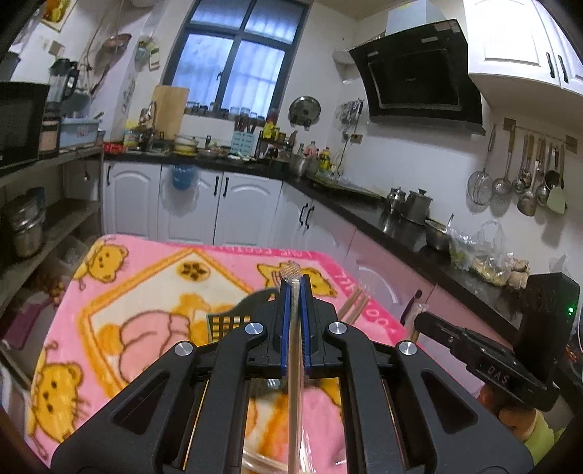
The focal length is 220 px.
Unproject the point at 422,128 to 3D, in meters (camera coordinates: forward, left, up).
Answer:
(1.088, -0.798, 0.627)

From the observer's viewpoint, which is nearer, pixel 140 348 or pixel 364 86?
pixel 140 348

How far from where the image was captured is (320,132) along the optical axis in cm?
197.8

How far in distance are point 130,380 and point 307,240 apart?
1022mm

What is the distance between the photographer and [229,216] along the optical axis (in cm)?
147.5

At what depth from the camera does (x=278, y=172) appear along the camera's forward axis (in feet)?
4.941

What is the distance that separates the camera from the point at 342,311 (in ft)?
0.901

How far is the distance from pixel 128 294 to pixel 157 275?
10.2 cm

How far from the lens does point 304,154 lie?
1654mm

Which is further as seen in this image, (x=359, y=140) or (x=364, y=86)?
(x=359, y=140)

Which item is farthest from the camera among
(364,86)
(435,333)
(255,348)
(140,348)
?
(364,86)

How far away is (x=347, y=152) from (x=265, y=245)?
1014mm

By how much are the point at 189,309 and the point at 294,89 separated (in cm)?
200.6

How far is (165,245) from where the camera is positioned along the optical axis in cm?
59.2

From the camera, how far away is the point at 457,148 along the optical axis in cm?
88.4

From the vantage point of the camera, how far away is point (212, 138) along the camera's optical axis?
1686 millimetres

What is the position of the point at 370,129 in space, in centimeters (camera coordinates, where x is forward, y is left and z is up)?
(153.3, -61.1, 79.3)
